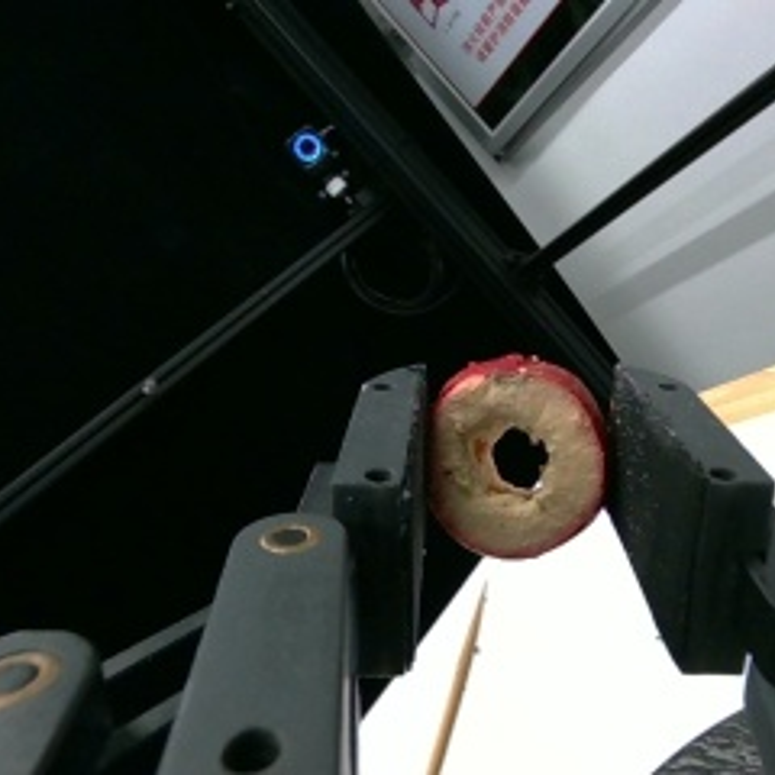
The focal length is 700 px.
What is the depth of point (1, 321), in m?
1.15
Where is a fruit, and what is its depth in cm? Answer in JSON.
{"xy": [508, 518], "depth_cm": 10.5}
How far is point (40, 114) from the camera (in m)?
1.24
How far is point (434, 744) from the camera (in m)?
0.42
